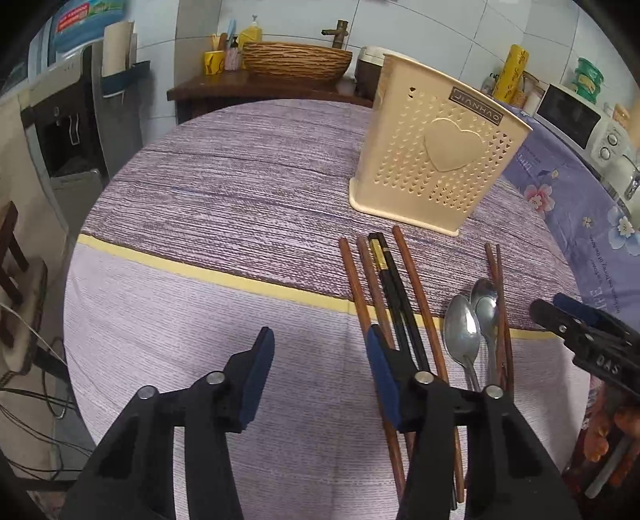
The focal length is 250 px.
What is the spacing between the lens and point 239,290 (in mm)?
164

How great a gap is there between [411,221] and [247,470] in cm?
25.5

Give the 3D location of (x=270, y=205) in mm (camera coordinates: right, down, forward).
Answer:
(-47, -60, 223)

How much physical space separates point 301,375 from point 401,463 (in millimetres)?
87

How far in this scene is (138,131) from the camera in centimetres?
61.8

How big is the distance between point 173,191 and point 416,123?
0.776 feet

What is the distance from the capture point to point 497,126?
0.139 metres

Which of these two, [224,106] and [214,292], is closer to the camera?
[214,292]

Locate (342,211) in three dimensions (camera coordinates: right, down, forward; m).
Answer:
(0.021, -0.056, 0.235)

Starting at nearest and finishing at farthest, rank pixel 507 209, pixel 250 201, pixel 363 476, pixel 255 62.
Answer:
pixel 363 476 → pixel 250 201 → pixel 507 209 → pixel 255 62

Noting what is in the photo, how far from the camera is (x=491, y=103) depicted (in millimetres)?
125

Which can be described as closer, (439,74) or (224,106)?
(439,74)

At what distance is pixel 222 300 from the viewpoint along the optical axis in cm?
15.7

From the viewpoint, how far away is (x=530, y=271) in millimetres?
251

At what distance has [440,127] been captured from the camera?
0.514 ft

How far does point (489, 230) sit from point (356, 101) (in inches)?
22.30

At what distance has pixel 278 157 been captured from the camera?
279 millimetres

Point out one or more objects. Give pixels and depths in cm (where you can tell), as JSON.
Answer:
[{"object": "cream holder", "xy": [436, 160], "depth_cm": 18.2}, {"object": "water dispenser", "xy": [68, 132]}, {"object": "round table", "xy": [208, 304], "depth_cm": 15.3}, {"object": "microwave", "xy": [572, 116]}]
